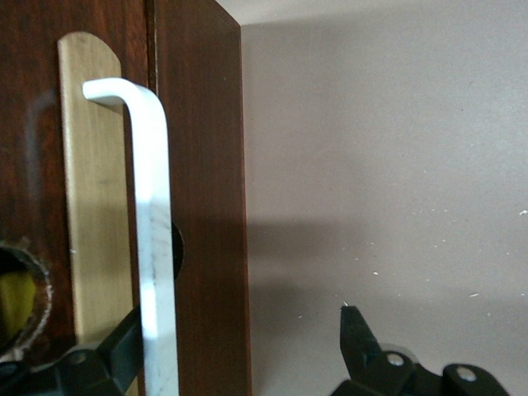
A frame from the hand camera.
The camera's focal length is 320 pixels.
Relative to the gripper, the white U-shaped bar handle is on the left.
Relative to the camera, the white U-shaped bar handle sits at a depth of 12.5 centimeters.
